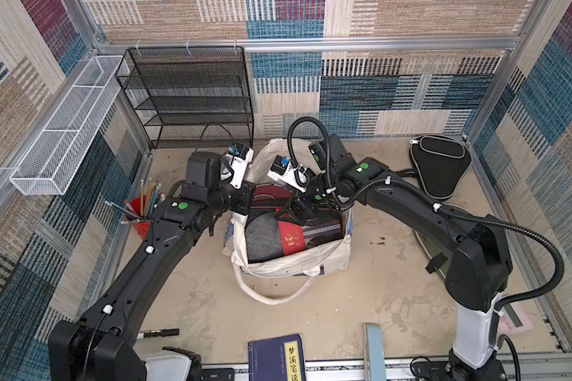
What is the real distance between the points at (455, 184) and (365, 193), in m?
0.600
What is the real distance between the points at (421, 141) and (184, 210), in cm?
87.8
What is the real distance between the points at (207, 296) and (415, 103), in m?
0.898
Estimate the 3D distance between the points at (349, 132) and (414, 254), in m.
0.505
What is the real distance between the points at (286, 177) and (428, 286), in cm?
49.8
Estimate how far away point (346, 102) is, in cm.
115.6
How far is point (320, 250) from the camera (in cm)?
74.8
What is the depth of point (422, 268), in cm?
92.7
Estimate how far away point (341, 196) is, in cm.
64.7
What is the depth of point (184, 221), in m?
0.544
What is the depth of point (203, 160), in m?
0.595
